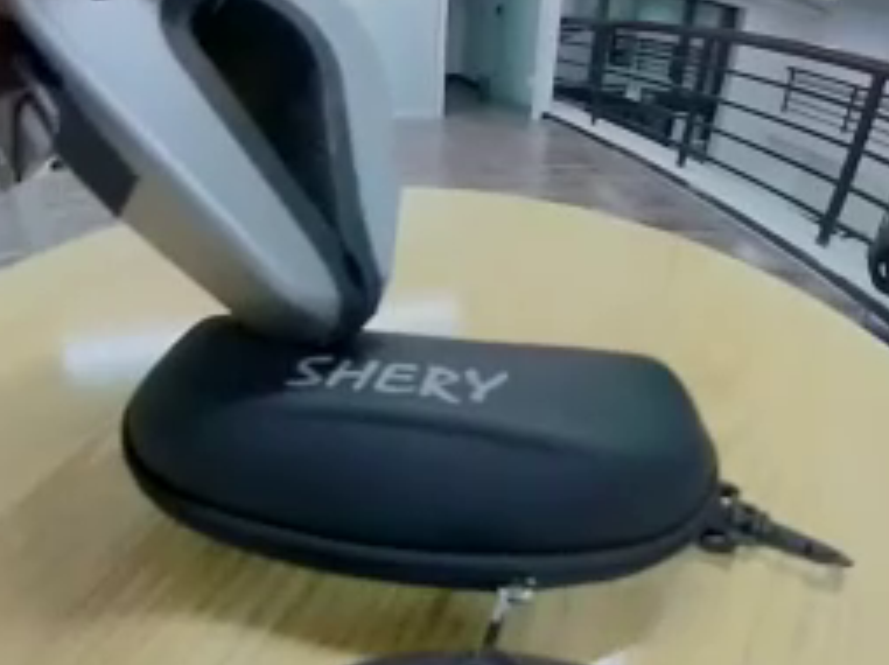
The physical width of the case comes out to 5.6 centimeters.
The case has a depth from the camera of 10.8 centimeters.
